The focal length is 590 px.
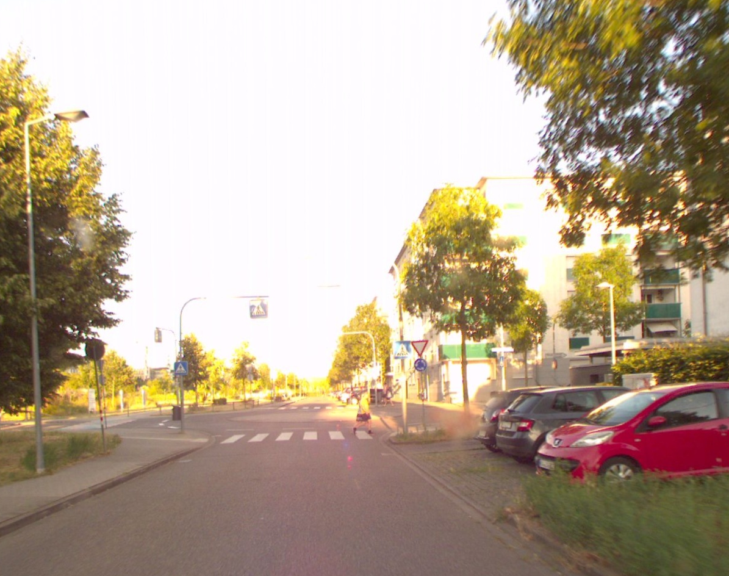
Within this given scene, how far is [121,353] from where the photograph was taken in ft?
201

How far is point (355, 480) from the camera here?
10.4 meters

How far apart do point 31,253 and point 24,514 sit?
756 centimetres

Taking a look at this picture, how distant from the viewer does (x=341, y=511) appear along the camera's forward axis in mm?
7450

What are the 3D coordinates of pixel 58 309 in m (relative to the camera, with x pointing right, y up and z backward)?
(-6.74, -0.46, -12.56)

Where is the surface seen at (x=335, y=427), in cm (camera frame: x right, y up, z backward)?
(-140, -633, -2650)

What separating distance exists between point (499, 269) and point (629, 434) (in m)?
10.9

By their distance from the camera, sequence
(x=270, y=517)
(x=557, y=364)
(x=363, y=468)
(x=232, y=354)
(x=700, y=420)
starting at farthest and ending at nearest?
(x=232, y=354), (x=557, y=364), (x=363, y=468), (x=700, y=420), (x=270, y=517)

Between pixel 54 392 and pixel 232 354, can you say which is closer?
pixel 54 392

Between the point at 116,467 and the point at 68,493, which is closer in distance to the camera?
the point at 68,493

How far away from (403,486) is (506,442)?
2432 millimetres

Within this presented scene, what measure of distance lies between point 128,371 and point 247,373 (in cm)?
1507

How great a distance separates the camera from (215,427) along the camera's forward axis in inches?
1153

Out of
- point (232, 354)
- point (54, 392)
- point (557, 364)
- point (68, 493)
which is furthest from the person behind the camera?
point (232, 354)

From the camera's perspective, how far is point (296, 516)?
7.09 metres

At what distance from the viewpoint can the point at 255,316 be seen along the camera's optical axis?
26.5 meters

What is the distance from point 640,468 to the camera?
7.92 metres

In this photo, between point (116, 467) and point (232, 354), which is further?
point (232, 354)

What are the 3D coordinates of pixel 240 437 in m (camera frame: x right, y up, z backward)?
(-4.95, -5.81, -22.45)

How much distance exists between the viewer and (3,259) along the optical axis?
442 inches

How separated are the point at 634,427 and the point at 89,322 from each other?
12.5m

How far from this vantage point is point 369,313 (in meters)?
53.8

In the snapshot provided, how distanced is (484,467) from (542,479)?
475 cm
